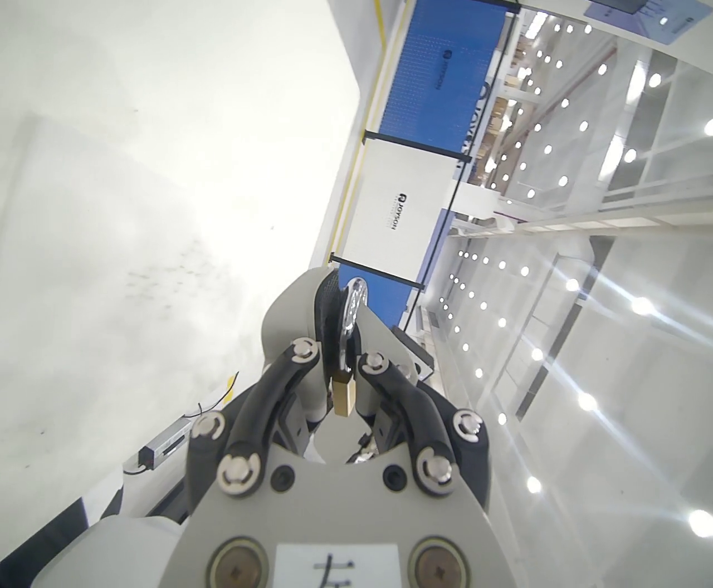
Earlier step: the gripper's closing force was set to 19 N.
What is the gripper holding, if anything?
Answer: a shiny silver item with a tan block-like end
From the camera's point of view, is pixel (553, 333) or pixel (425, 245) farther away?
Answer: pixel (553, 333)
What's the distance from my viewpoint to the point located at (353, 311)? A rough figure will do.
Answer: 11 cm
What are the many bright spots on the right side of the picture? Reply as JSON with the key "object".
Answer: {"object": "ceiling lights"}
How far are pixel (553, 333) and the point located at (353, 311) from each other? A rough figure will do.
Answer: 546 cm
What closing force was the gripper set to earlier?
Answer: 19 N
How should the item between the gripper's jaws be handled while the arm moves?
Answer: Keep a firm, steady grip and move slowly so it doesn't slip or twist.
